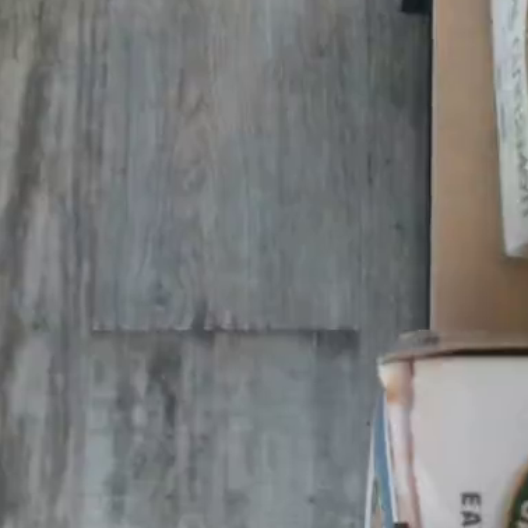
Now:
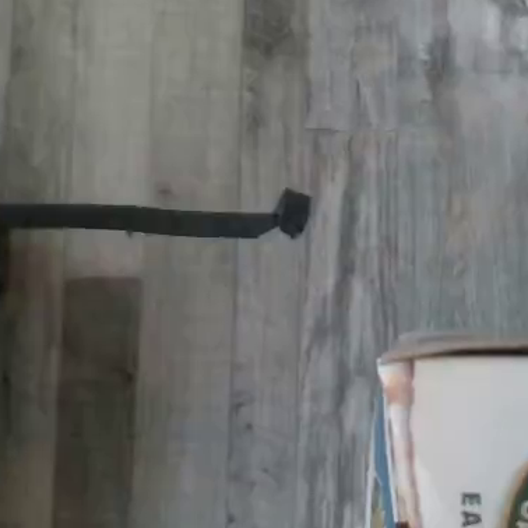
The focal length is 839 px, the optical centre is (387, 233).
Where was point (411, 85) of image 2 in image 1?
out of view
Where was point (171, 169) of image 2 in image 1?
out of view
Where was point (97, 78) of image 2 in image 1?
out of view
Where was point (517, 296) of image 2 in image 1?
[273, 219]
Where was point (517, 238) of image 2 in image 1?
[277, 138]
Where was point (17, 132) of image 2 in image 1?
out of view
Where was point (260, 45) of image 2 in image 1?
out of view
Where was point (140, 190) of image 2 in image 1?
out of view
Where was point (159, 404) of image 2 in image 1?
out of view
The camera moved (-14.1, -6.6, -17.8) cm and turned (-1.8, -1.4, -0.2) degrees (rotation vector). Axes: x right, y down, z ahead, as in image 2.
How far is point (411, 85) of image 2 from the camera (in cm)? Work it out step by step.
In image 1: out of view, so can't triangulate
Depth ~ 62.7 cm
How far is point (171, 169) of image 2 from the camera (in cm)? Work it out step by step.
In image 1: out of view, so can't triangulate
Depth ~ 61.8 cm
